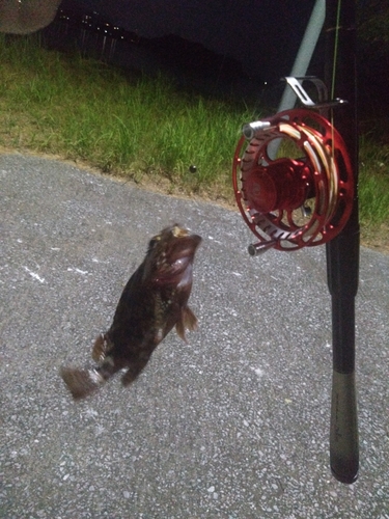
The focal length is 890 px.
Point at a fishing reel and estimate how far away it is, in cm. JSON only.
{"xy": [293, 180], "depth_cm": 53.2}
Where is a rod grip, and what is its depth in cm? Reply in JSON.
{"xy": [343, 428], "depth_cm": 59.8}
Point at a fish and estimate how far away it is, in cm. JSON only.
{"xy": [143, 312], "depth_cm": 55.6}
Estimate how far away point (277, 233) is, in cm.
54.1
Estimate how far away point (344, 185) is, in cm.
52.1
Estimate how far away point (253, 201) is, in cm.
54.2
